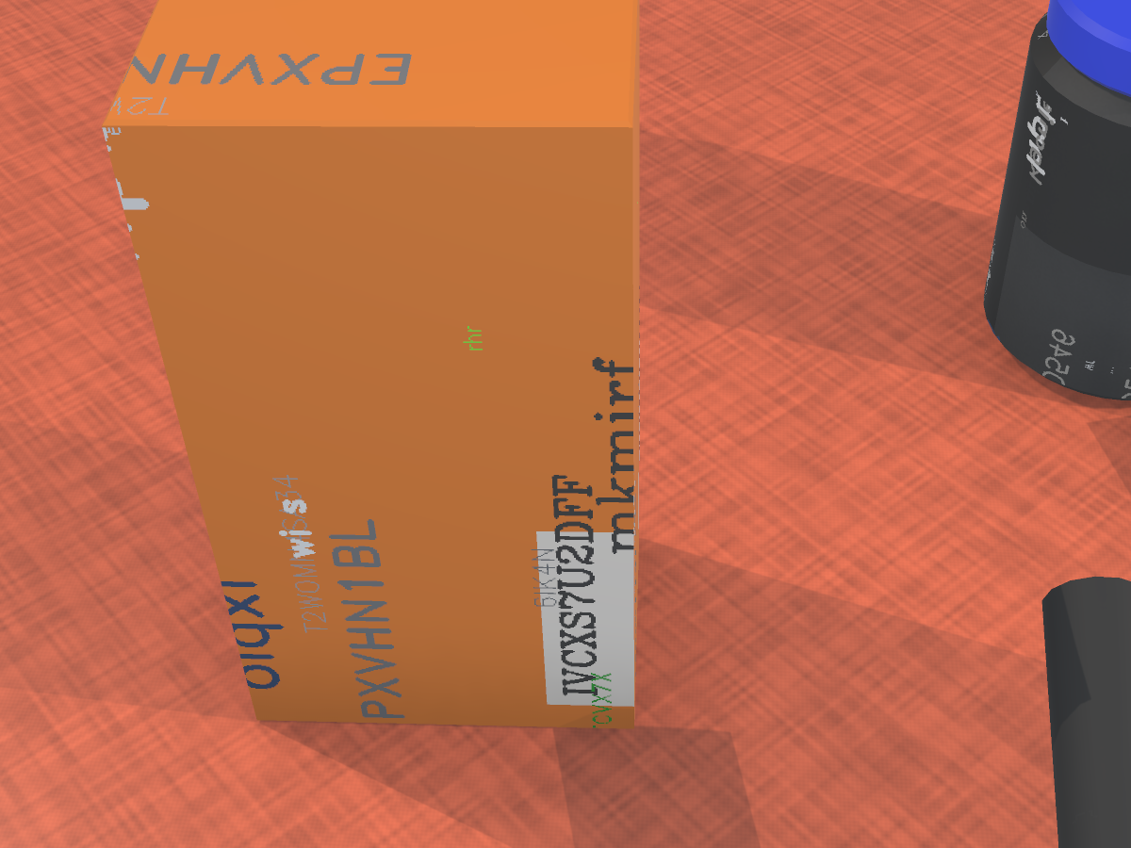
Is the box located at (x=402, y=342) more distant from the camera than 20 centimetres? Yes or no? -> yes
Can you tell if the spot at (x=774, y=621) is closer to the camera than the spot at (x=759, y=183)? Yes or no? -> yes
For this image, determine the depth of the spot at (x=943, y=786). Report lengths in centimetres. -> 38.8
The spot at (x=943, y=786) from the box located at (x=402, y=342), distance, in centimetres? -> 16.9
